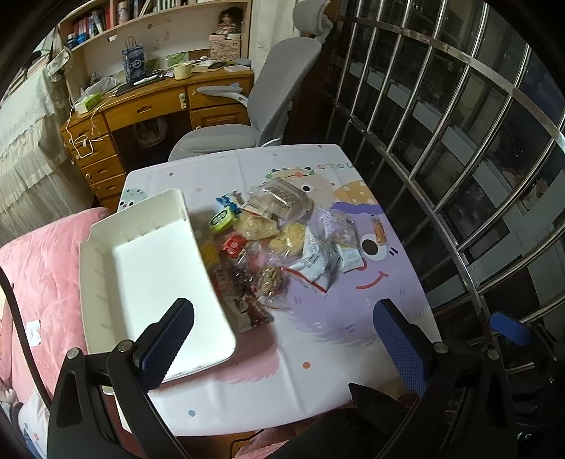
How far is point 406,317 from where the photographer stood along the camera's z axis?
364mm

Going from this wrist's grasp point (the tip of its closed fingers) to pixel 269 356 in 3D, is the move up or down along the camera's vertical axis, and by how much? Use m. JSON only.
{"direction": "down", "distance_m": 0.155}

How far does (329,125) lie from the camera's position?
2.703ft

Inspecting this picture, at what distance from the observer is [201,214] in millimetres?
451

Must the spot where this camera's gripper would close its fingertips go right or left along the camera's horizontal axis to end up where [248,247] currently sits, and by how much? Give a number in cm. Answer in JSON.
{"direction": "left", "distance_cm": 5.9}

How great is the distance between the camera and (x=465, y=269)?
36.3 cm

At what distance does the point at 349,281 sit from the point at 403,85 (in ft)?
1.825

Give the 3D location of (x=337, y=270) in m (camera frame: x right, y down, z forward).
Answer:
(0.109, 0.060, 0.408)

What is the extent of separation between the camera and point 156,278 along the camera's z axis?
36.2cm

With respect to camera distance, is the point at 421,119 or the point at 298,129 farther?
the point at 298,129

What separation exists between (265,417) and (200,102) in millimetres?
1263

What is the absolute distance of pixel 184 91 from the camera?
2.726 ft

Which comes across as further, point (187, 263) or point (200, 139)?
point (200, 139)

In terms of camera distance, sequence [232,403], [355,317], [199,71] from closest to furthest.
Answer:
[232,403]
[355,317]
[199,71]

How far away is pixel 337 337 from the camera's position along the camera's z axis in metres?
0.341

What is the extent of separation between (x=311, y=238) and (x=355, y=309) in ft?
0.508

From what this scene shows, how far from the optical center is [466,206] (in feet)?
1.266

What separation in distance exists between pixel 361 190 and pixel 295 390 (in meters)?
0.484

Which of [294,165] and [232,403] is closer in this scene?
[232,403]

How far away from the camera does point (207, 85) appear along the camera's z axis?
2.773 feet

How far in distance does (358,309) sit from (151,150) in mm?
1636

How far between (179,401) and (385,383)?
0.357m

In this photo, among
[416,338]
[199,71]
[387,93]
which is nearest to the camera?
[416,338]

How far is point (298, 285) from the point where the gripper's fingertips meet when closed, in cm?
26.2

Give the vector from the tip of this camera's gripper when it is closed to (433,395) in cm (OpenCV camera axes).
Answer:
(5.0, 1.6, -8.7)

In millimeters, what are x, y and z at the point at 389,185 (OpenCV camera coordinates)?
(330, -165, 592)

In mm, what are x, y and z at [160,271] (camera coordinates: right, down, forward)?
(-232, 61, 370)
